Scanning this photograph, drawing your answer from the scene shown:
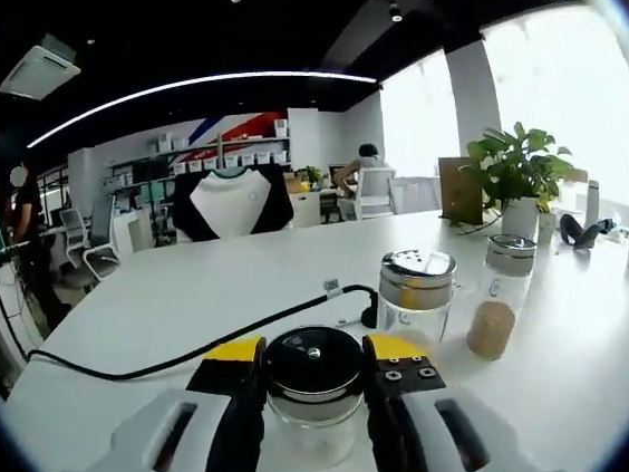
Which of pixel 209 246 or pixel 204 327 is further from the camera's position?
pixel 209 246

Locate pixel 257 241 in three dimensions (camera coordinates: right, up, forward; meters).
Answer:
(-0.175, -0.017, 0.701)

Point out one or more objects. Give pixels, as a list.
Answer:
- potted plant [516,175]

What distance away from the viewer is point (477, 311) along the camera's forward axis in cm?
18.2

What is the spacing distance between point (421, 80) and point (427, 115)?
22.14 inches

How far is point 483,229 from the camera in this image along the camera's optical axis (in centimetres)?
64.7

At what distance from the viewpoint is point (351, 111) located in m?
4.55

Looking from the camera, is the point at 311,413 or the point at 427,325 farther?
the point at 427,325

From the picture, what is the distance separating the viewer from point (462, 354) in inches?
7.39

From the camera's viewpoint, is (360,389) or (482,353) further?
(482,353)

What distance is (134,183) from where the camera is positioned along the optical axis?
2526mm

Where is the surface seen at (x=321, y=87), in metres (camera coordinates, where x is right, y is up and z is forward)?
(0.138, 2.945, 3.994)

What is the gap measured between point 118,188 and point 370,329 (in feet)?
17.60

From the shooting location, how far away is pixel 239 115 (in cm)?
431.5

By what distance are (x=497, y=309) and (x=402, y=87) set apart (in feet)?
12.81

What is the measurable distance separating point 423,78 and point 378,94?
1.17 m

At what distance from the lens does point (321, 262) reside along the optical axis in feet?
1.62

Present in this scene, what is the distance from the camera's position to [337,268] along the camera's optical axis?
0.46 metres
